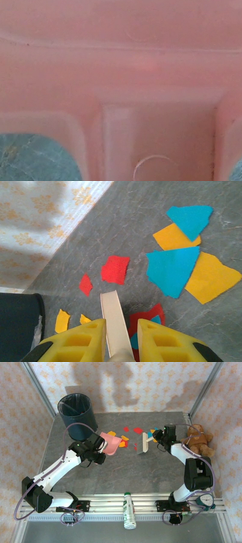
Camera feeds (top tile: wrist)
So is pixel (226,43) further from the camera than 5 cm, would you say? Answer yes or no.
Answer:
yes
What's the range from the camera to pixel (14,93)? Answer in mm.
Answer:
about 67 mm
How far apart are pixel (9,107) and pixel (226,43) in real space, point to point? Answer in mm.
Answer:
about 51 mm
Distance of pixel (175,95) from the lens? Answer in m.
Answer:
about 0.062 m
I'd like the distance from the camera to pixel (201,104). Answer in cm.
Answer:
about 6.1 cm
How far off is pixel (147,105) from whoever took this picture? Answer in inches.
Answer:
about 2.4 in
